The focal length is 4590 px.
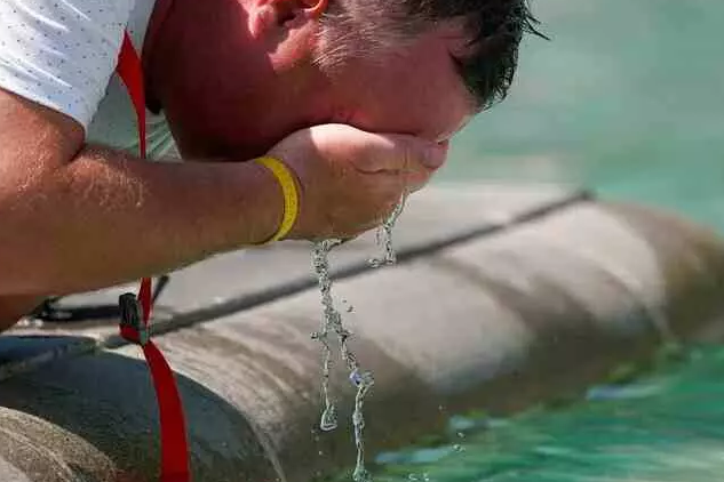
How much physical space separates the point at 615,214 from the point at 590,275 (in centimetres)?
114

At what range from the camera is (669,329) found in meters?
10.6

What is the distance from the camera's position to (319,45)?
246 inches

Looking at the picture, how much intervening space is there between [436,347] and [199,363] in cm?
129

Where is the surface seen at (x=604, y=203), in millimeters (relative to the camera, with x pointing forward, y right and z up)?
(11856, 627, 96)

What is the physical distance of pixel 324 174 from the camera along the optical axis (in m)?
6.25

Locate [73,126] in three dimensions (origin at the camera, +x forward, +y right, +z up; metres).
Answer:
(5.70, -0.36, 0.14)

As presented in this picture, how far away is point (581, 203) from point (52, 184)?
627 centimetres

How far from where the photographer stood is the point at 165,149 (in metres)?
7.15

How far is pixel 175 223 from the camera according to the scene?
5.91m

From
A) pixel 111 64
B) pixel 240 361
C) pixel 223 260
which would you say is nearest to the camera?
pixel 111 64

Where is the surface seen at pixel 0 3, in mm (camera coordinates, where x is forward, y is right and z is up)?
(5598, -441, 289)

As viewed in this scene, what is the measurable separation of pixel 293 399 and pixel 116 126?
1328 millimetres

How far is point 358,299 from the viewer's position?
9.10 metres

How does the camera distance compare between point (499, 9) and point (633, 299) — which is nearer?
point (499, 9)

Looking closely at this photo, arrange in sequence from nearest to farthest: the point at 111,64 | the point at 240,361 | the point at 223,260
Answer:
1. the point at 111,64
2. the point at 240,361
3. the point at 223,260

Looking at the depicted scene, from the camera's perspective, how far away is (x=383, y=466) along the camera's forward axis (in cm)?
792

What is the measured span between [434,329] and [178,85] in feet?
8.66

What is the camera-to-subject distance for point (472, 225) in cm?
1086

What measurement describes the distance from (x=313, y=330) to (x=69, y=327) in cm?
79

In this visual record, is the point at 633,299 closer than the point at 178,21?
No

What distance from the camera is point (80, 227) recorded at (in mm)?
5724

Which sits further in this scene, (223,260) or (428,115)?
(223,260)
